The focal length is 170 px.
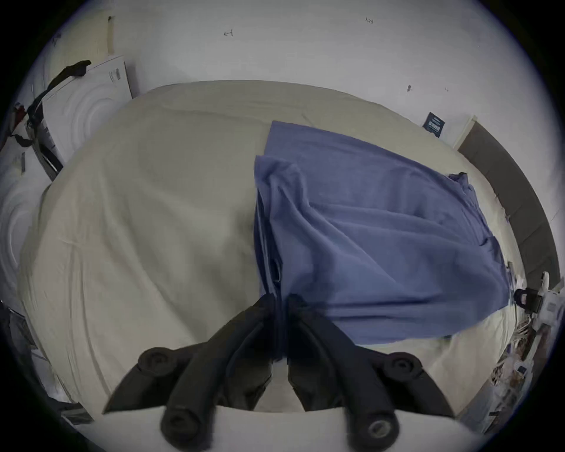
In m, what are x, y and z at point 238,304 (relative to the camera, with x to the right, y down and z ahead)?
(-0.035, 0.061, 0.118)

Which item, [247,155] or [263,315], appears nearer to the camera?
[263,315]

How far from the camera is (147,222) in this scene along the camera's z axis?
14.2 cm

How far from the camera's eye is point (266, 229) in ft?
0.482

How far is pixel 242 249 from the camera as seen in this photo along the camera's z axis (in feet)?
0.465

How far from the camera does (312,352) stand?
62mm

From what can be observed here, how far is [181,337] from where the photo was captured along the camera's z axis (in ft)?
0.317

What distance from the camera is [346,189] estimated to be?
18.8 centimetres

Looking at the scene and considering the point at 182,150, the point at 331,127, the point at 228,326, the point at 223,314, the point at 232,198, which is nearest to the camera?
the point at 228,326

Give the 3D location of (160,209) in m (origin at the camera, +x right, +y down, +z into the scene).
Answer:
(-0.134, -0.018, 0.151)

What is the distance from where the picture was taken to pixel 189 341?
0.317 ft

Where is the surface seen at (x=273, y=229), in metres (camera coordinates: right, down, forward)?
(-0.008, 0.002, 0.144)

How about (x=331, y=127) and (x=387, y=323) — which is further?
(x=331, y=127)

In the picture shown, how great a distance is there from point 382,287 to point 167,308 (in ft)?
0.620

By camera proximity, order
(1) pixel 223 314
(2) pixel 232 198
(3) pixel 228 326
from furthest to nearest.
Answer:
(2) pixel 232 198, (1) pixel 223 314, (3) pixel 228 326

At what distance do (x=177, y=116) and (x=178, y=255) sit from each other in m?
0.335

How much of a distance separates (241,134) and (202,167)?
0.304 feet

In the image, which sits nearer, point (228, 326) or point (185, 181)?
point (228, 326)

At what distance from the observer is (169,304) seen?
108 mm

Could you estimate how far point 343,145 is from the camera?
0.235 metres

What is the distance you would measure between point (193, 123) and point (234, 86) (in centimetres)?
35.0

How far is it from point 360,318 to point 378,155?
252 millimetres
